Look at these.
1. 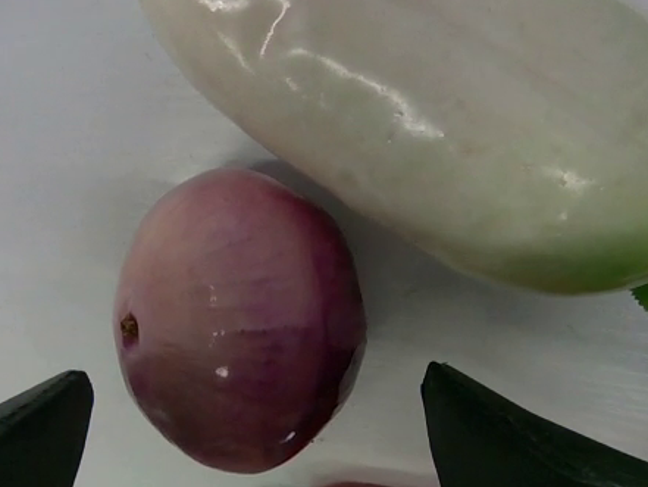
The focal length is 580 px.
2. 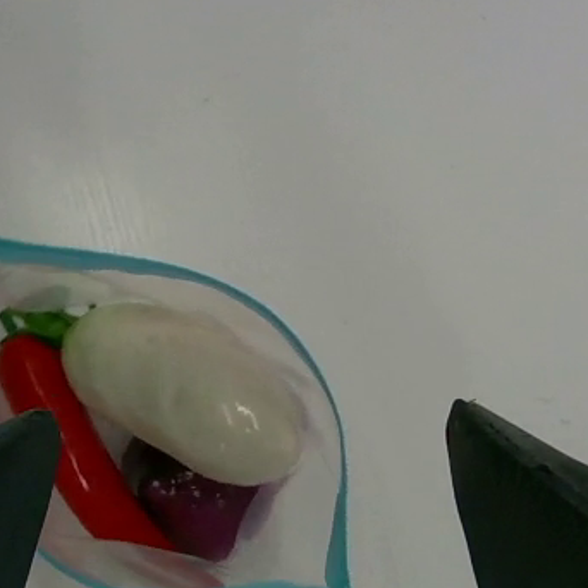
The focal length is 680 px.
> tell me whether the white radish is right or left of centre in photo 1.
right
